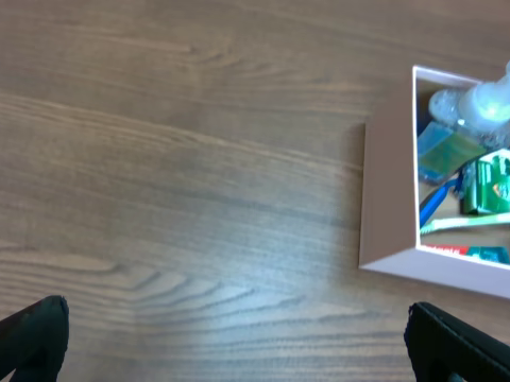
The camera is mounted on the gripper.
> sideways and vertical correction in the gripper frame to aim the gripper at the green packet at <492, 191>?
right 28.1 cm; down 9.5 cm
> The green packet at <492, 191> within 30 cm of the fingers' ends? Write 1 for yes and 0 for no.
0
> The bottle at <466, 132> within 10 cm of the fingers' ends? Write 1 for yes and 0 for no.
0
